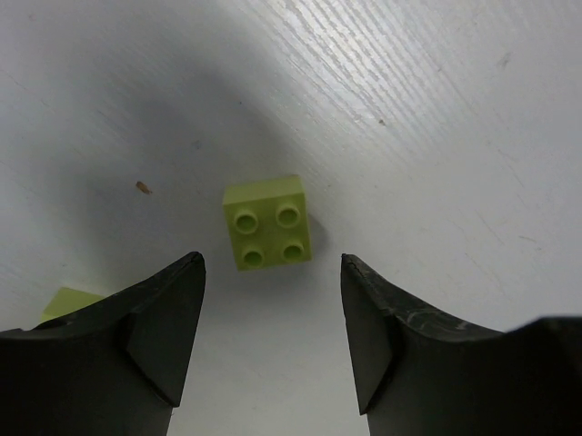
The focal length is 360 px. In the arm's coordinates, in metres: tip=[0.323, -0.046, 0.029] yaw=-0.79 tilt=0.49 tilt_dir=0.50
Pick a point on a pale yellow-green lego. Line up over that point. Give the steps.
Pale yellow-green lego: pixel (265, 222)
Where the gripper would land: (271, 261)
Offset right in the image ≈ -0.002 m
Offset up in the image ≈ 0.019 m
Image right, in the arm's axes = (cos(yaw), sin(yaw)) = (cos(-0.79), sin(-0.79)) = (0.704, -0.710)
Image up, in the arm's axes = (-sin(yaw), cos(yaw)) = (0.710, 0.704)
Move = offset right × image right + offset up × image up = -0.002 × (0.704, -0.710) + 0.019 × (0.710, 0.704) = (0.012, 0.015) m
New position = tip + move = (0.323, -0.046) + (0.012, 0.015) = (0.335, -0.031) m
Distance to move = √(0.012² + 0.015²) = 0.019 m
Already lined up (within 0.02 m)? 0.019 < 0.02, so yes
